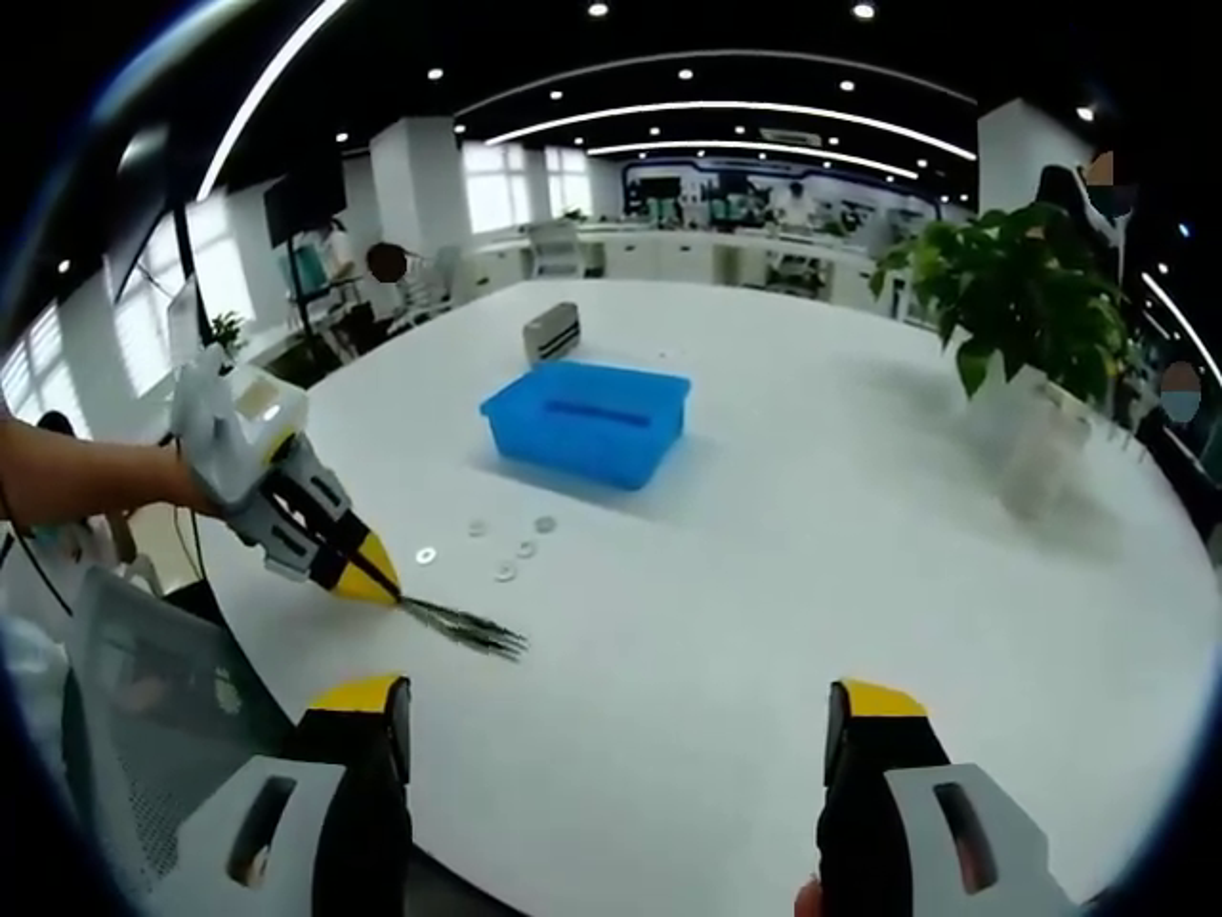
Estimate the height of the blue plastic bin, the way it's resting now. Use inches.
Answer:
2.1 inches.
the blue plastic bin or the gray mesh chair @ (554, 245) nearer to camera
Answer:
The blue plastic bin.
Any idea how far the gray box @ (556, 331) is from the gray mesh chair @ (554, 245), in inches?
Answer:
106.6 inches.
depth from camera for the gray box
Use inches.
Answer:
21.3 inches.
